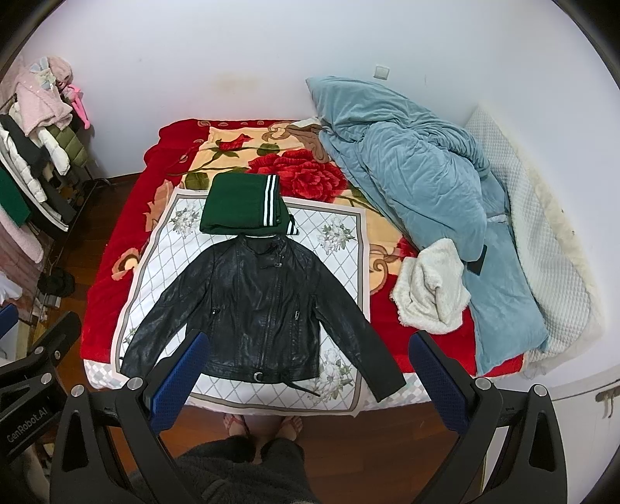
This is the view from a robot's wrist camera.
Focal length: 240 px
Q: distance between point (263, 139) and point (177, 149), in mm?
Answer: 483mm
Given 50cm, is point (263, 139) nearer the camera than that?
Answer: no
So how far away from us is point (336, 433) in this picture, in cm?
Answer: 89.5cm
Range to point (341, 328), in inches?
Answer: 27.2in
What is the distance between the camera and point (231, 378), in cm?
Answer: 58.7cm
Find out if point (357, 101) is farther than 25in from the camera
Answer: yes
